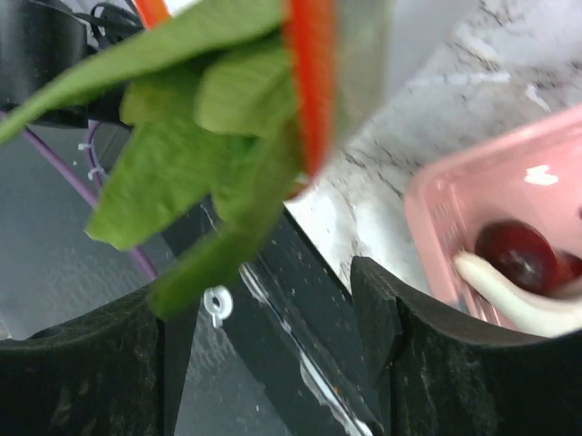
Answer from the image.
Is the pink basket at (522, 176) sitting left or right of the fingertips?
right
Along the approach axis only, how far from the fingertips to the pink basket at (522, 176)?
2.9 in
